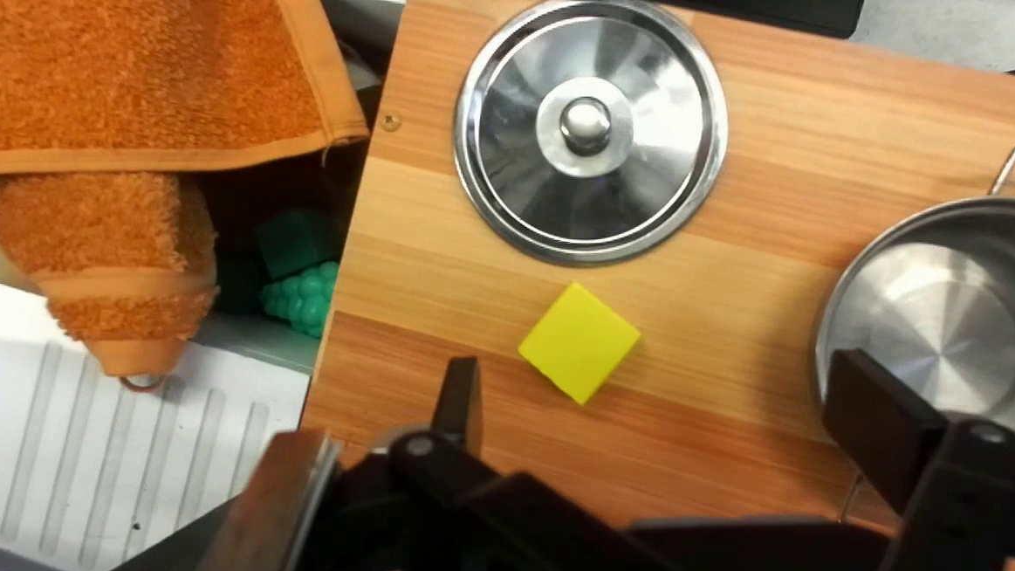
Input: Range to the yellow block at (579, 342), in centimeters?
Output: 23.6 centimeters.
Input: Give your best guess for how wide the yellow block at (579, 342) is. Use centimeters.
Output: 3.3 centimeters.
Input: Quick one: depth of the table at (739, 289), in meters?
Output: 0.254 meters.
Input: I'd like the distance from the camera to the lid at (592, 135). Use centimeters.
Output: 25.0 centimeters.
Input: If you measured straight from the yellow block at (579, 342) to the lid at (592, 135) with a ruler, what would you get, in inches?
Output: 3.2 inches.
